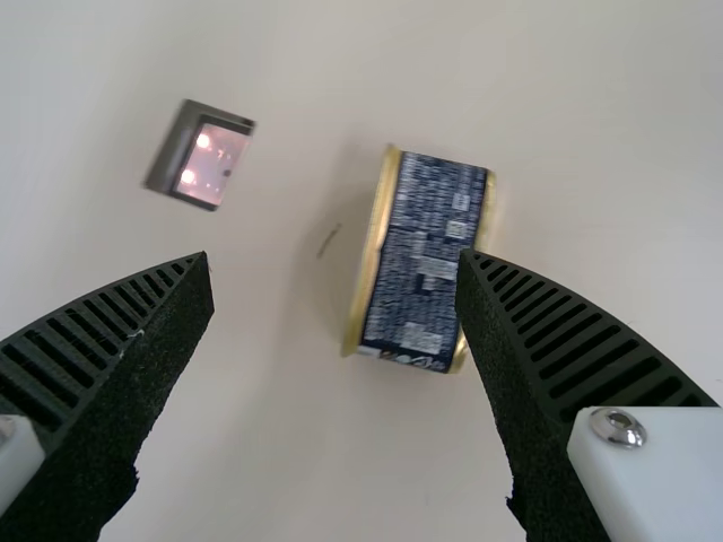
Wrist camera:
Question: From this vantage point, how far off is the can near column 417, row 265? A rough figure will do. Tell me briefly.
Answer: Estimated at 8 in.

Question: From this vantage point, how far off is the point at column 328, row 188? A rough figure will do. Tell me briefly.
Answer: Estimated at 10 in.

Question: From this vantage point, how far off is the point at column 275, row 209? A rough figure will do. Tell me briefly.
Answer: Estimated at 10 in.

